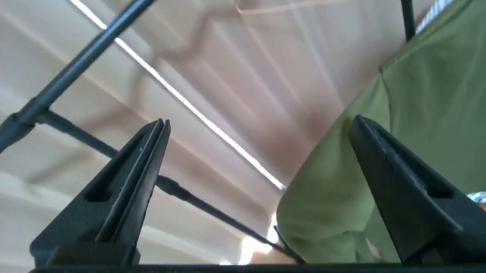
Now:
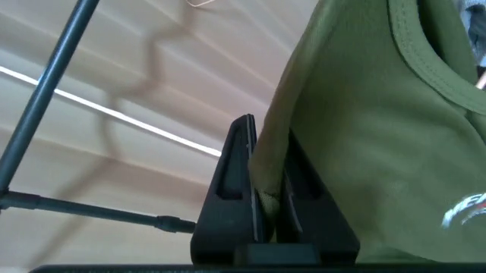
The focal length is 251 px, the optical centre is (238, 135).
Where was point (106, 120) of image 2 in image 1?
[143, 74]
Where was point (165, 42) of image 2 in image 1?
[218, 19]
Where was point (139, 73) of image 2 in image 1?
[184, 40]
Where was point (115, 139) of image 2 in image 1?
[142, 92]
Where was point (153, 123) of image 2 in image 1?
[181, 91]
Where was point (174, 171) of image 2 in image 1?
[181, 138]
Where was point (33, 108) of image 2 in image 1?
[97, 45]
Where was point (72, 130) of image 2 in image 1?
[108, 71]
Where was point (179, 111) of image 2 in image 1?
[206, 87]
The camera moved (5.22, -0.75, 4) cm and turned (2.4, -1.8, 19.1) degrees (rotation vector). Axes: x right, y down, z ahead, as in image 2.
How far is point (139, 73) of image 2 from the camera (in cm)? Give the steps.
Match in image 1: (184, 40)
Lens distortion: small
Corrected for the turn = (184, 40) rotated by (-2.4, 1.8, -19.1) degrees = (167, 73)
Shift in x = 167 - 139 = 28 px
Pixels from centre = 167 - 238 = -71 px
Depth = (focal length * move right - pixels from centre * move ahead) / shift = (251 * 5.22 - (-71) * 4) / 28 = (1310.22 - (-284)) / 28 = 1594.22 / 28 = 56.9 cm
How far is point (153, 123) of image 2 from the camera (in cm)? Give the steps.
Match in image 1: (181, 91)
Lens distortion: small
Corrected for the turn = (181, 91) rotated by (-2.4, 1.8, -19.1) degrees = (180, 121)
Shift in x = 180 - 153 = 27 px
Pixels from centre = 180 - 238 = -58 px
Depth = (focal length * move right - pixels from centre * move ahead) / shift = (251 * 5.22 - (-58) * 4) / 27 = (1310.22 - (-232)) / 27 = 1542.22 / 27 = 57.1 cm
